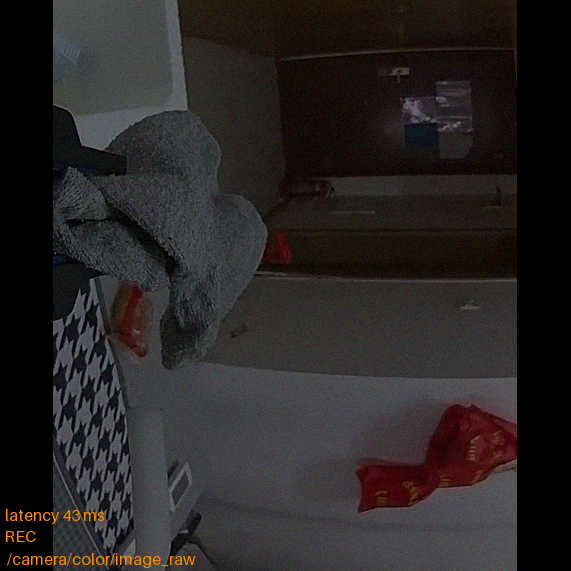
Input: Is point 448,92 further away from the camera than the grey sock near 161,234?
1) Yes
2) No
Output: 1) Yes
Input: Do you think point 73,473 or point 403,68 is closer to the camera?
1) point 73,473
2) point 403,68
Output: 1) point 73,473
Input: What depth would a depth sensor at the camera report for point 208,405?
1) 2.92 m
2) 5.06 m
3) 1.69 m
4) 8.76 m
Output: 3) 1.69 m
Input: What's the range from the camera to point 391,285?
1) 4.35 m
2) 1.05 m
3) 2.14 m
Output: 3) 2.14 m
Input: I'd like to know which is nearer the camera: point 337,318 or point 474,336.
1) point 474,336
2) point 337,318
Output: 1) point 474,336
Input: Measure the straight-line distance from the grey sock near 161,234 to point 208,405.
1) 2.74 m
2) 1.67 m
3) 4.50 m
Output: 2) 1.67 m
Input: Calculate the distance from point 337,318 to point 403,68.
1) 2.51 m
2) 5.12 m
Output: 1) 2.51 m
